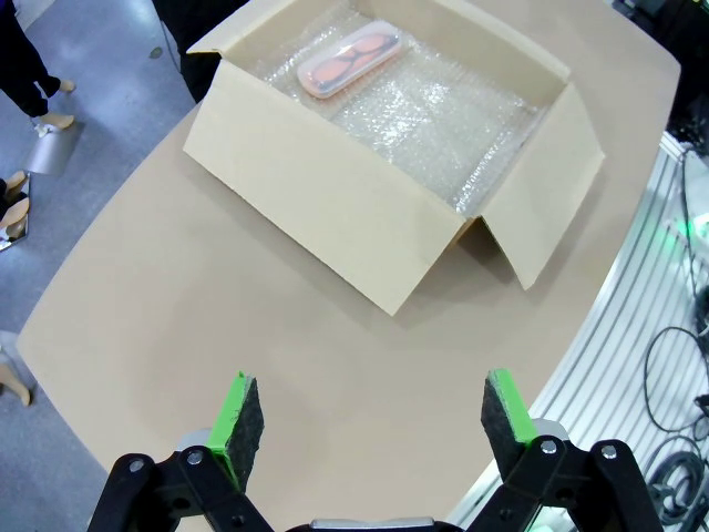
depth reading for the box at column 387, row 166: 38 cm
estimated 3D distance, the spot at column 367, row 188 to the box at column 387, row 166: 3 cm
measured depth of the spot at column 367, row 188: 40 cm
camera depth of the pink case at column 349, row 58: 50 cm
